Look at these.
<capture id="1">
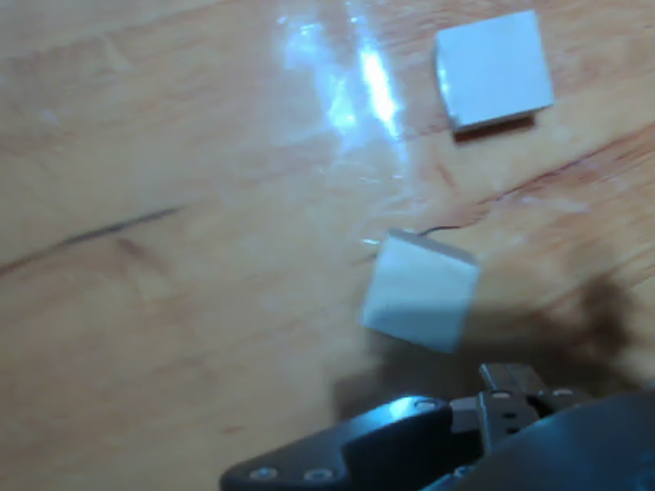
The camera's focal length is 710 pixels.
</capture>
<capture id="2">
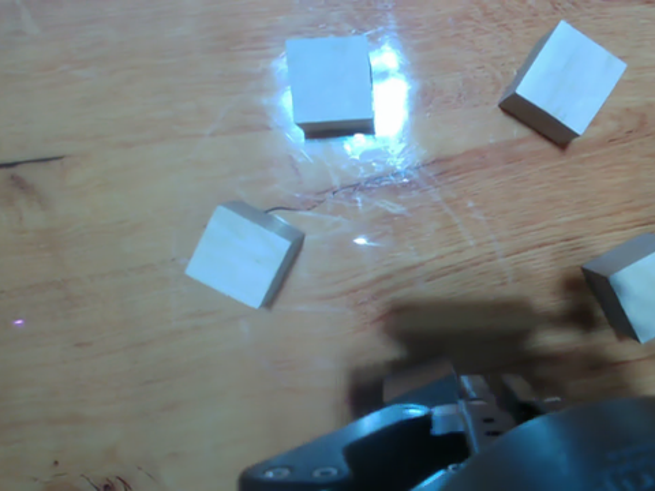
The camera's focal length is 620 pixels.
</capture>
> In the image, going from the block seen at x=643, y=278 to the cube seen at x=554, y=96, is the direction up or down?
Up
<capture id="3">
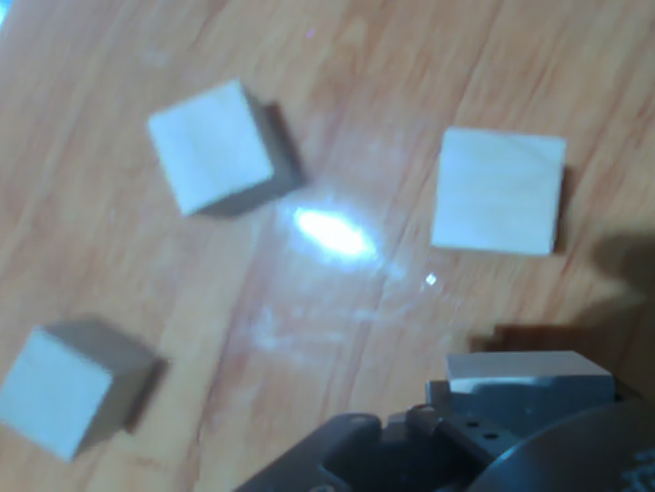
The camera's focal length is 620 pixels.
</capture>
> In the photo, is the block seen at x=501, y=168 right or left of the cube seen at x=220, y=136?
Right
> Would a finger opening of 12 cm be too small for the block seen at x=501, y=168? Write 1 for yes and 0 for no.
0
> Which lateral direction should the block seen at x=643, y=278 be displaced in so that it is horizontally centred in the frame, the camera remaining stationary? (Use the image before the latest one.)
Left
